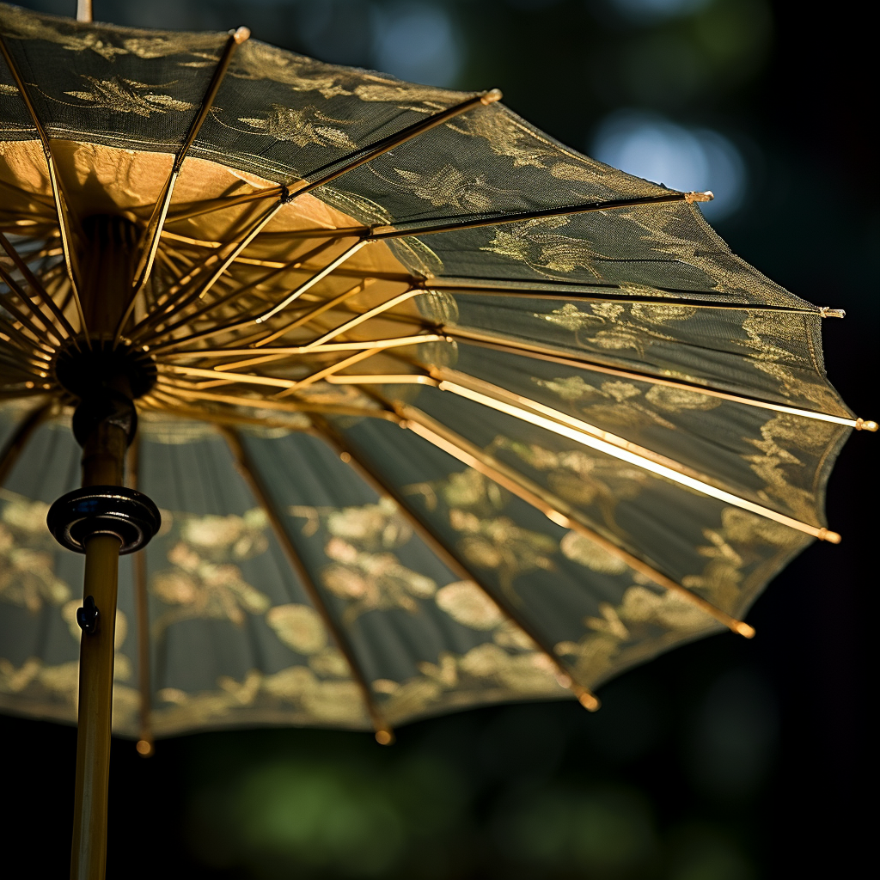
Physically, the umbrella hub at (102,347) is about eleven centimetres in length.
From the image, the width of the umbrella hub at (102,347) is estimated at four centimetres.
